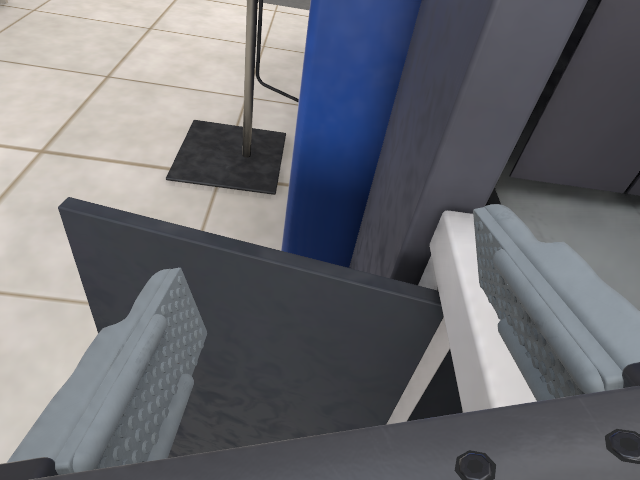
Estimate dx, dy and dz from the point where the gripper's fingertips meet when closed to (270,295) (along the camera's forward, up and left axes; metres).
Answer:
(0.242, -0.036, 0.046)

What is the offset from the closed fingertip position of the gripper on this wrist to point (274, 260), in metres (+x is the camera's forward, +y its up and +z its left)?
(0.216, -0.005, 0.040)

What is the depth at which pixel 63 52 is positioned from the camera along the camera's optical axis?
6.883 feet

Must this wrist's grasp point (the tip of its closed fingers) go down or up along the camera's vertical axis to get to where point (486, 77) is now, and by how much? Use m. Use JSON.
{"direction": "up", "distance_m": 0.118}

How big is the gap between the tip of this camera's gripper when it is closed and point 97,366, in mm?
74

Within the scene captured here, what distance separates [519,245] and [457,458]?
7.2cm

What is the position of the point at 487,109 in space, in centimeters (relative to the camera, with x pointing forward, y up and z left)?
(31.7, 9.0, -11.6)

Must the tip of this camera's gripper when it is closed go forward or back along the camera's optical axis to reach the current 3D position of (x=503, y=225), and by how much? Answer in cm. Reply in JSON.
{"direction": "back", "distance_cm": 2.6}

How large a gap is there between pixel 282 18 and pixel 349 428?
2.813 m

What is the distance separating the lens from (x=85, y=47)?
7.106 ft

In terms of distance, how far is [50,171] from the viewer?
148.7cm

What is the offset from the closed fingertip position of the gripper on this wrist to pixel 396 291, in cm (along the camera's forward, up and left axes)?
(21.0, -2.9, -5.7)

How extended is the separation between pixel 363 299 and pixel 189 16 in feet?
8.996

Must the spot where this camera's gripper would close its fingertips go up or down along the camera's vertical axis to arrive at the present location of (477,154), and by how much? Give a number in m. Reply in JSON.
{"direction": "up", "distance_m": 0.075}

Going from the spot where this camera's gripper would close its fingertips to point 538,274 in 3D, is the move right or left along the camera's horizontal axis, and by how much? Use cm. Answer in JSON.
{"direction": "right", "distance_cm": 4.6}

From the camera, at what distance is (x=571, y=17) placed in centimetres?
27.5

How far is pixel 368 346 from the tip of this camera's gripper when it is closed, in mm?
276

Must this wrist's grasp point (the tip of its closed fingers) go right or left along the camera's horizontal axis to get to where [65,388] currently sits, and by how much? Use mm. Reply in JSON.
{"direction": "left", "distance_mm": 62}

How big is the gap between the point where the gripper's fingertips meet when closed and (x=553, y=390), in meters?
0.074

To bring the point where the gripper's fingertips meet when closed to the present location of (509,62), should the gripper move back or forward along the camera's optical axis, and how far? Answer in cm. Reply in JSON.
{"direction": "forward", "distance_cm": 14.1}
